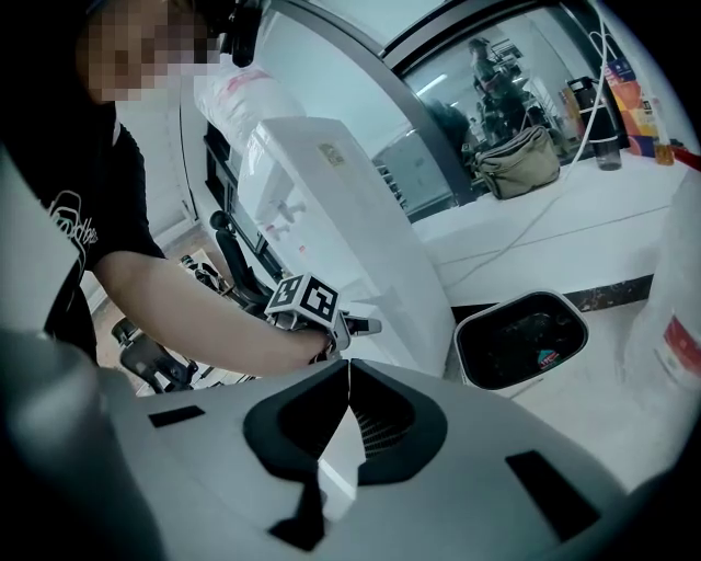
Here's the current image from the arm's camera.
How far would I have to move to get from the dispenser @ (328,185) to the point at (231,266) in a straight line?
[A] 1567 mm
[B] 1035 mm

[B]

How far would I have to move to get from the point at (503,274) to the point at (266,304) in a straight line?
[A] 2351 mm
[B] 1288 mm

[B]

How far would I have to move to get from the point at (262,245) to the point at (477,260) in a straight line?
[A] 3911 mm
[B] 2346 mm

[B]

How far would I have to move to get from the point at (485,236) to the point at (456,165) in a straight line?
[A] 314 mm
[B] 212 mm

[A]

